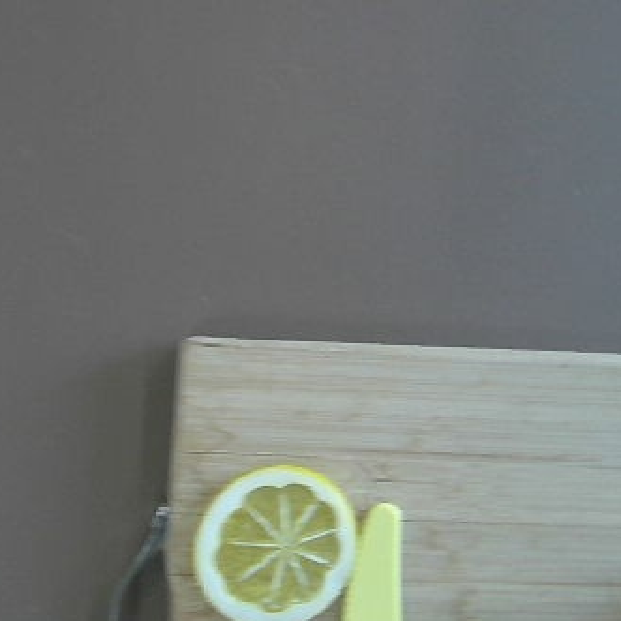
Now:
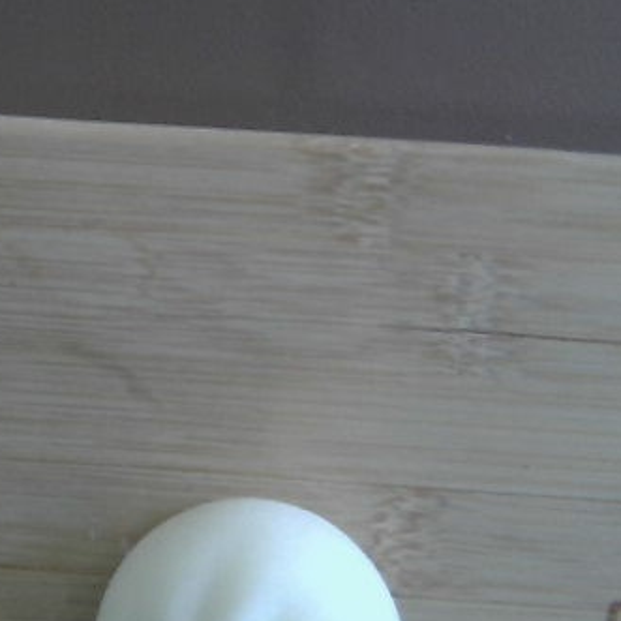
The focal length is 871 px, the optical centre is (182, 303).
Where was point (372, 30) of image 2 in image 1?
out of view
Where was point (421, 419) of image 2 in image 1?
out of view
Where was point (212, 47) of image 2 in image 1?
out of view
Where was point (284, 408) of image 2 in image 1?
out of view
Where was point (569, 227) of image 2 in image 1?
out of view
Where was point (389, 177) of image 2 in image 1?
out of view
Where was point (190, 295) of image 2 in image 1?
out of view
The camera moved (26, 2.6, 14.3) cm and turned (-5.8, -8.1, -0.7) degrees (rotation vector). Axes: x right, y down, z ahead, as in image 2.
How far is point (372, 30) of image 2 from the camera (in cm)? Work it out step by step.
Match in image 1: out of view, so can't triangulate
Depth ≈ 17.3 cm
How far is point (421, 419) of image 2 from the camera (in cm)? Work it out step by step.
Match in image 1: out of view, so can't triangulate
Depth ≈ 16.4 cm
